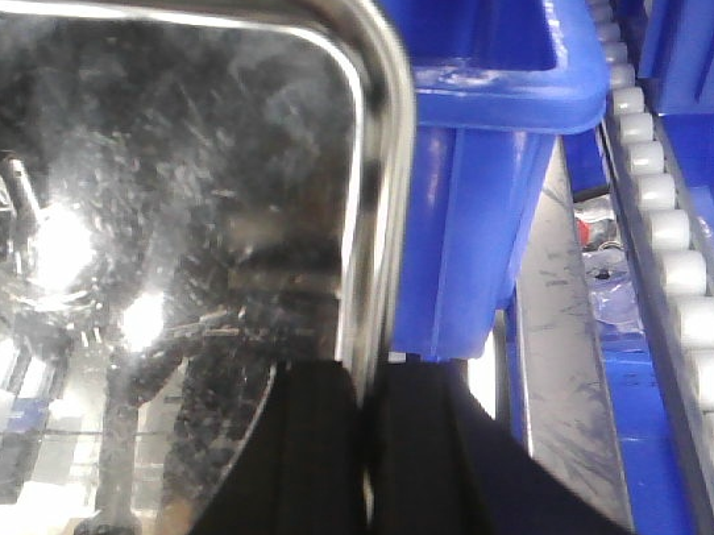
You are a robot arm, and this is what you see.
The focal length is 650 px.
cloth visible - no
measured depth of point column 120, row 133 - 15.6 cm
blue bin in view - yes
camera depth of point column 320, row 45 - 14.3 cm
